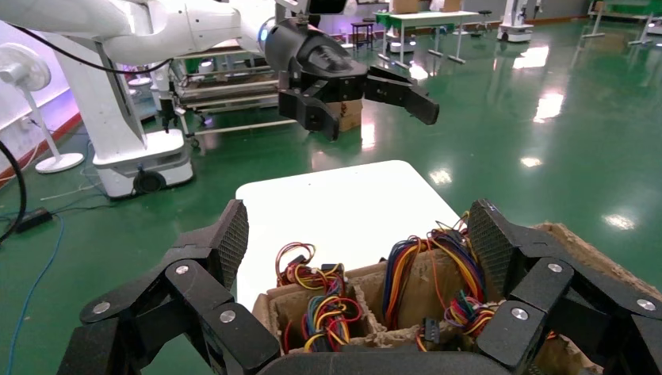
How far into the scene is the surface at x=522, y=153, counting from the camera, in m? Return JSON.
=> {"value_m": 2.344}
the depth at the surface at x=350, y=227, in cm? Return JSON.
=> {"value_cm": 84.7}
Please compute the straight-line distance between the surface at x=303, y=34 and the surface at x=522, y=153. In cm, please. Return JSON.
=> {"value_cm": 238.8}
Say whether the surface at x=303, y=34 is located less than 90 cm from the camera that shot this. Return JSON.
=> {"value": true}
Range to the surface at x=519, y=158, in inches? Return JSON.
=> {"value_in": 90.3}
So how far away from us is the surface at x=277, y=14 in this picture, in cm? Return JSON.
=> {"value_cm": 43.5}
